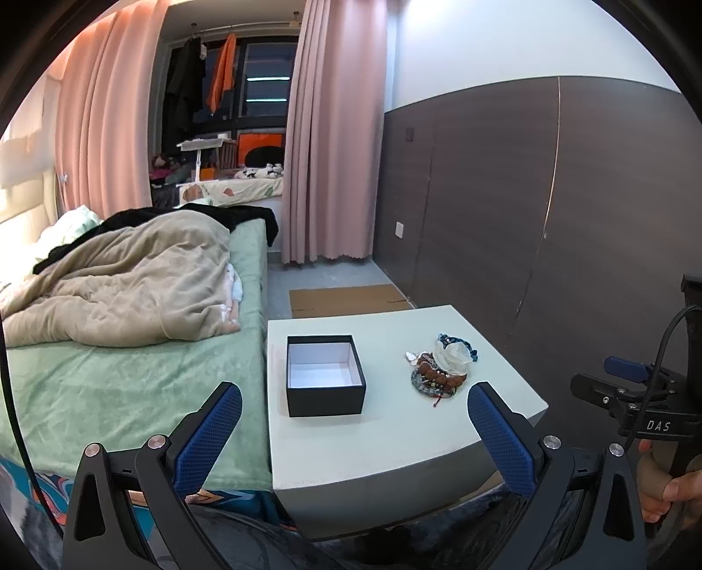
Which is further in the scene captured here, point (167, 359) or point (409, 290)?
point (409, 290)

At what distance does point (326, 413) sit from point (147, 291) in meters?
0.483

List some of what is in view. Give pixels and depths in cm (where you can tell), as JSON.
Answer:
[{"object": "green sheet", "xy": [114, 372]}, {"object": "beige duvet", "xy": [131, 285], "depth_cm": 51.6}, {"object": "open black box", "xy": [324, 375], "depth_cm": 43.1}, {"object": "dark panelled wall", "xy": [548, 210], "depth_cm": 63.2}, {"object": "white table", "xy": [377, 434], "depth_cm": 33.5}]

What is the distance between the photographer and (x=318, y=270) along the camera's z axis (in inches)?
76.96

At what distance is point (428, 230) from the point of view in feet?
4.389

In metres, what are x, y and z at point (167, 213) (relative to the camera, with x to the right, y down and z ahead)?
(-0.617, -0.302, 0.704)

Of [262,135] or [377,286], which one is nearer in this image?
[377,286]

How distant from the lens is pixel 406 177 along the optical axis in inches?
58.97

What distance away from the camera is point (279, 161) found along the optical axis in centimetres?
176.0

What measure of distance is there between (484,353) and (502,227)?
58.7cm

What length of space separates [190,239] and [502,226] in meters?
1.043

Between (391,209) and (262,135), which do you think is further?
(262,135)

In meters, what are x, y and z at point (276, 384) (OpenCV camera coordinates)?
(-0.121, 0.127, 0.402)

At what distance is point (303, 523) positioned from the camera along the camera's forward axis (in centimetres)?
34.1

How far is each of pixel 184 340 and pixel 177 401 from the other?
159mm

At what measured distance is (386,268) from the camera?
1914mm

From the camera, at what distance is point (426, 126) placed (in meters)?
1.196

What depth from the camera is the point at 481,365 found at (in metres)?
0.465
